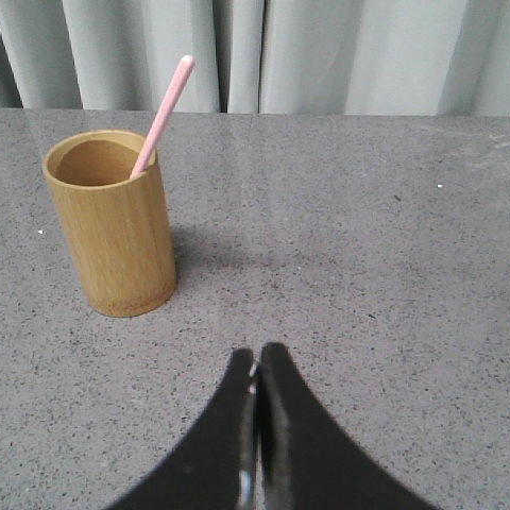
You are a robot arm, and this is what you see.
Question: How far ahead along the tool axis is the pale pink chopstick at pixel 187,63 from the TCP in cm? A rough figure will do.
Answer: 21

Question: The bamboo holder at pixel 112,215 — left of the gripper or not? Reply YES or NO.
Answer: YES

Question: How far above or below the gripper's pointing line does the pale pink chopstick at pixel 187,63 sit in the in-hand camera in cm? A rough figure will do. Count down as positive.
Answer: -6

